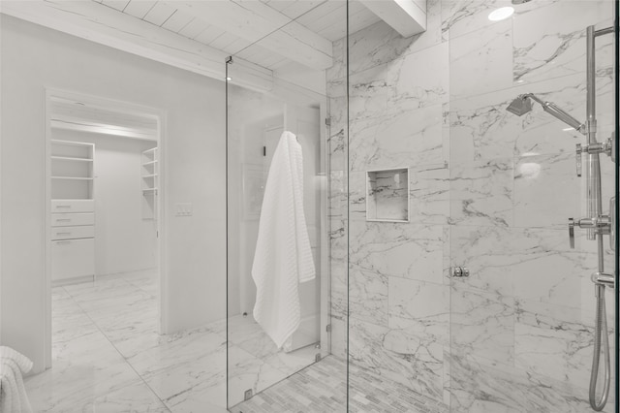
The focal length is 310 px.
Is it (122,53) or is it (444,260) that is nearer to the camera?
(444,260)

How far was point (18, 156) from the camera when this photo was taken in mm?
2045

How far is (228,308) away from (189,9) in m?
1.68

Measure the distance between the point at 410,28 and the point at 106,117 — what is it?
3812mm

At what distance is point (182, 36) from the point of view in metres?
2.36

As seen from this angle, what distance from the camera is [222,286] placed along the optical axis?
10.1 ft

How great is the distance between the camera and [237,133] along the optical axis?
165 centimetres

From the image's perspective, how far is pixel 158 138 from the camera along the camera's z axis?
273 centimetres

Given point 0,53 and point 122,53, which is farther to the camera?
point 122,53

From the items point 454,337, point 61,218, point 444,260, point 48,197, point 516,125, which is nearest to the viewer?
point 516,125

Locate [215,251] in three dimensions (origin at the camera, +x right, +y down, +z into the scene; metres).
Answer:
(-0.92, 0.44, 3.03)

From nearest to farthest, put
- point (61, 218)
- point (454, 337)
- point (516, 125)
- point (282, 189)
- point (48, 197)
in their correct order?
point (516, 125) < point (454, 337) < point (282, 189) < point (48, 197) < point (61, 218)

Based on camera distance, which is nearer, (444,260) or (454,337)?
(454,337)

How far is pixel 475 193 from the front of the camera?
1.13 metres

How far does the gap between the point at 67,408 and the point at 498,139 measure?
2.53 metres

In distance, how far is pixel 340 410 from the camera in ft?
5.48

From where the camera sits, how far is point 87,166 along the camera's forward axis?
4.96m

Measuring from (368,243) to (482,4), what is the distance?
139 cm

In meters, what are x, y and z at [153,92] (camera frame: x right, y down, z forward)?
(-1.35, -0.98, 2.68)

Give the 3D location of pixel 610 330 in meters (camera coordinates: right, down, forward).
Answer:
(0.78, 0.32, 0.81)

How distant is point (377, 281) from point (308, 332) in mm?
740

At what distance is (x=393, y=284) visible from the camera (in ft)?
6.40

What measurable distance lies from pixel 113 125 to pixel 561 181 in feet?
15.8
